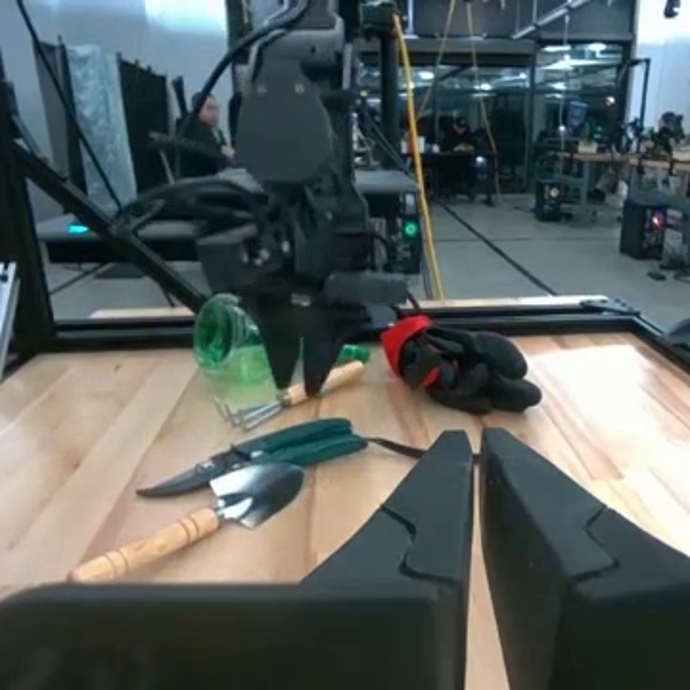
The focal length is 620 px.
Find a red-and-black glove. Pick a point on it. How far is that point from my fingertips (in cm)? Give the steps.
Where the fingertips would meet: pixel (476, 454), depth ≈ 10.9 cm
Red-and-black glove: pixel (460, 365), depth ≈ 58.2 cm
Ahead = object depth − fingertip depth = 58.2 − 10.9 = 47.3 cm
Right of the fingertips ≈ 3.1 cm
Down from the fingertips ≈ -0.3 cm
Total distance = √(ahead² + right² + down²) = √(47.3² + 3.1² + (-0.3)²) = 47.4 cm
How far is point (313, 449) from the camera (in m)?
0.48
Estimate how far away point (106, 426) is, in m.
0.55
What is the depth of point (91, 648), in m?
0.04
